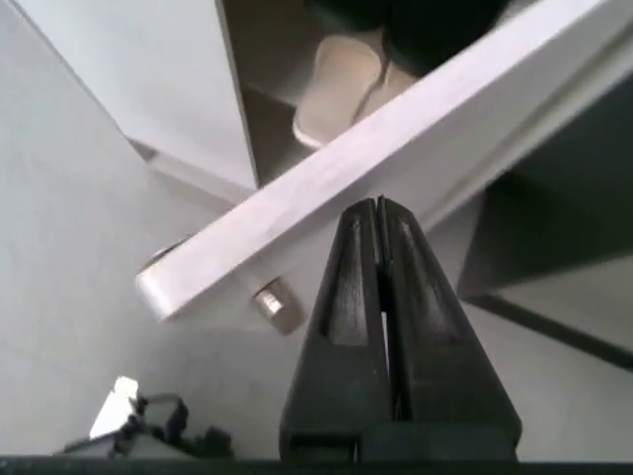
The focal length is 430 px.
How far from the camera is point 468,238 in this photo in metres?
0.968

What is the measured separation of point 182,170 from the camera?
2.970ft

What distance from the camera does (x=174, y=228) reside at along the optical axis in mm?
889

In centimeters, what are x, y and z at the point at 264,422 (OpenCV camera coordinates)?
(-9.6, 34.5, 81.3)

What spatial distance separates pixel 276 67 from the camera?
23.00 inches

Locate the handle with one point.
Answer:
[276, 304]

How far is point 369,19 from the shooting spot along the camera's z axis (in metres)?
0.355

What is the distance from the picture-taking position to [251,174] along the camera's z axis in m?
0.737

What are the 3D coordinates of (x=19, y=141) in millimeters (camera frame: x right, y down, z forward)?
(-605, -195, 920)

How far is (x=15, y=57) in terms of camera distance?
968 mm

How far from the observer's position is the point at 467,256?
3.117ft
